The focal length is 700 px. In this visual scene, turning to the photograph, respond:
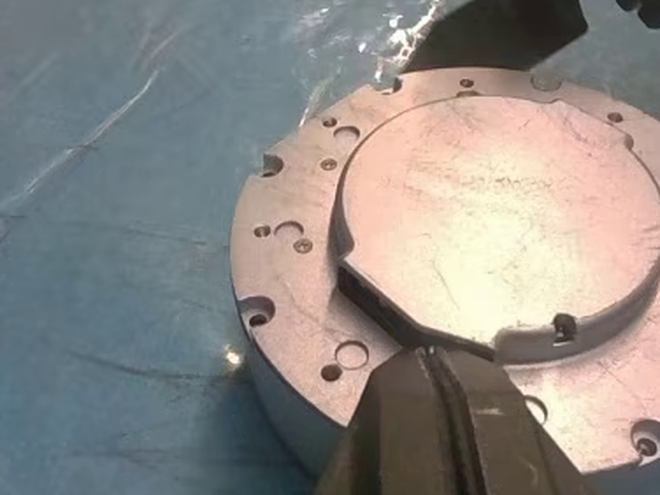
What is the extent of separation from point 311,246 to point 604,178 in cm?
5.6

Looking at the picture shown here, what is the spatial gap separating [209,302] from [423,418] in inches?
3.75

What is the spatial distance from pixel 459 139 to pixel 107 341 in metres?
0.086

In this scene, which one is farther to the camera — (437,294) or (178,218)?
(178,218)

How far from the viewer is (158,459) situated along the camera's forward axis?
129 millimetres

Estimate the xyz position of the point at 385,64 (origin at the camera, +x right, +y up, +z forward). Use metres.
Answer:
(0.021, 0.069, 0.268)

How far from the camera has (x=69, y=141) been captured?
21.4cm

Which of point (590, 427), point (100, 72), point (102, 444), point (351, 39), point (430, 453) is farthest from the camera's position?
point (351, 39)

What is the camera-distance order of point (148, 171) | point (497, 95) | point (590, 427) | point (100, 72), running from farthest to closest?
point (100, 72) → point (148, 171) → point (497, 95) → point (590, 427)

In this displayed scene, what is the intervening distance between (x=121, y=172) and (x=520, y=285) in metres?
0.132

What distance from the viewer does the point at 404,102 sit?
15.3 centimetres

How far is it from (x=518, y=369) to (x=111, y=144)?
0.152m

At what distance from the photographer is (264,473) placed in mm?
128

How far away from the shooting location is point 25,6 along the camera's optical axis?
0.293m

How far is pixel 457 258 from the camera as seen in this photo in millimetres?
114

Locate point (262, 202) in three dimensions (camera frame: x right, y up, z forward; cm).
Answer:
(-1.3, 0.8, 13.4)

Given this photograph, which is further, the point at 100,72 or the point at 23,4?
the point at 23,4

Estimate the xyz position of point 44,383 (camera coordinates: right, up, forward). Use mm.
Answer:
(-59, -28, 142)

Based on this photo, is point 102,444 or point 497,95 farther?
point 497,95

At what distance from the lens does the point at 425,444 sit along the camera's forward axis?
0.230 feet

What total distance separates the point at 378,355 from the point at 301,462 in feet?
0.100

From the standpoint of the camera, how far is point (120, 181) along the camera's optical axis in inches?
7.85

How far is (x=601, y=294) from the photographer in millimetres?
109
